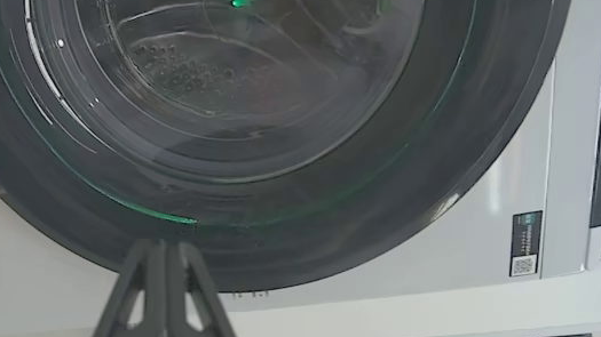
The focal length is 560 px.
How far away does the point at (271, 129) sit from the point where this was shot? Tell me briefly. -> Maybe 0.460 metres.
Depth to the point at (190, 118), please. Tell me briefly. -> Its depth is about 0.463 metres.
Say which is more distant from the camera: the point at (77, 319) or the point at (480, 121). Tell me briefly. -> The point at (77, 319) lies farther out.
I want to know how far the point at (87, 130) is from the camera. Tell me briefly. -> Its depth is about 0.435 metres.
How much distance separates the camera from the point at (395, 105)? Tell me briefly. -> About 0.440 metres.
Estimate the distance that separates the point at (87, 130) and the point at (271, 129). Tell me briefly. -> approx 0.149 metres
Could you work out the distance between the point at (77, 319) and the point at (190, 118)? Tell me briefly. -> Around 0.229 metres.
